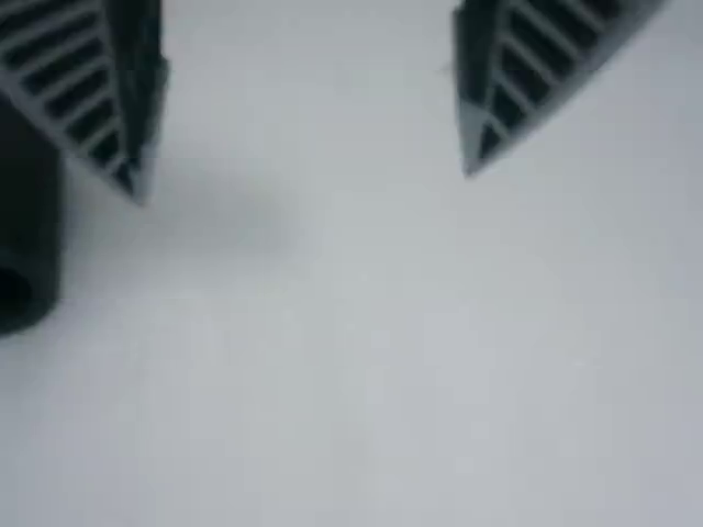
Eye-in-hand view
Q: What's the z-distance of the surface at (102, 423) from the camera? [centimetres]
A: 21.6 centimetres, roughly.
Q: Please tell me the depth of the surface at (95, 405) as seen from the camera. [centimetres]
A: Estimated at 21.6 centimetres.
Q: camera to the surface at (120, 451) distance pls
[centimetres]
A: Approximately 21.6 centimetres.
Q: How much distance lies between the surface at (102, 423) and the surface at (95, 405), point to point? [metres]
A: Best guess: 0.008 metres.
